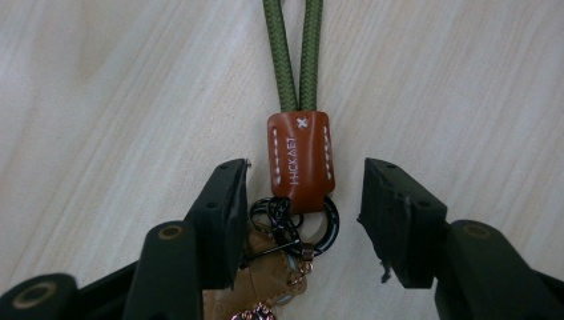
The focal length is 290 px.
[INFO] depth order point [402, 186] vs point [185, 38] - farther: Point [185, 38]
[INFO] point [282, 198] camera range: 4.2 inches
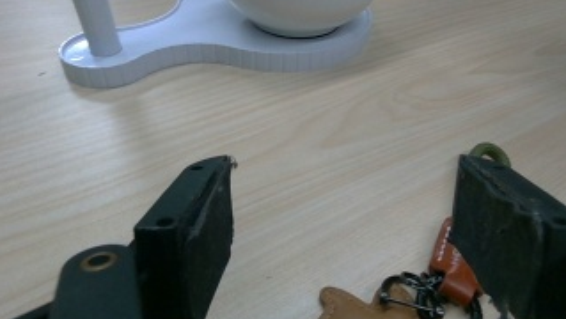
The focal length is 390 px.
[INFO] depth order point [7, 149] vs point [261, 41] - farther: Point [261, 41]
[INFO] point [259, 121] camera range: 9.4 inches
